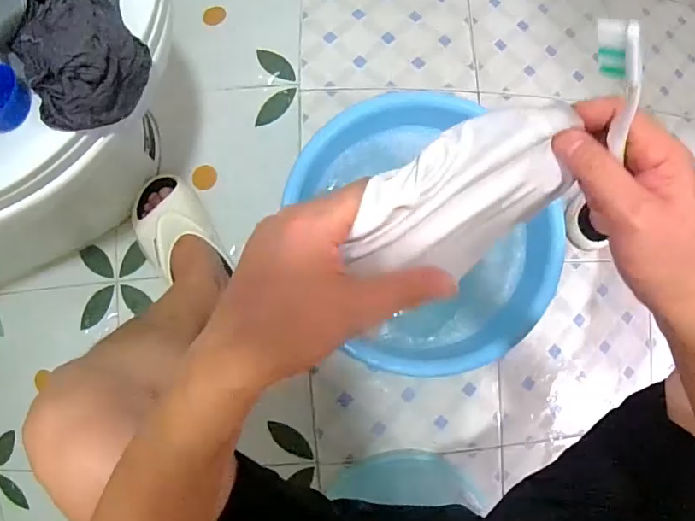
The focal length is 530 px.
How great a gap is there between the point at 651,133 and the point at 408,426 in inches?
25.21

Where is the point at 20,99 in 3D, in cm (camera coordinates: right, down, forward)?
(-27.2, -14.1, 36.0)

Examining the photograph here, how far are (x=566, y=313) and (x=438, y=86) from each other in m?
0.437

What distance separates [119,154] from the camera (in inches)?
27.07

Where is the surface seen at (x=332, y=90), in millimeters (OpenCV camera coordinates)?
(-29, -278, 829)

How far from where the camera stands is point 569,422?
0.788 meters

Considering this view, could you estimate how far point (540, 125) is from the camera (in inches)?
9.50

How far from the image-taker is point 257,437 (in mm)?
746

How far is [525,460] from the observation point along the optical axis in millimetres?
772

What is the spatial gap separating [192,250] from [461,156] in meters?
0.520

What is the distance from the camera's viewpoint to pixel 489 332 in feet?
2.293

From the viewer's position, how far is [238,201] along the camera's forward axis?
79.3cm

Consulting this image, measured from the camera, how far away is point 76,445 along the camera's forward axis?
0.954 ft

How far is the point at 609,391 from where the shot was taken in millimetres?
794

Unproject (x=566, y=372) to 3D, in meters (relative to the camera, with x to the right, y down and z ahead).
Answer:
(0.360, 0.180, 0.800)
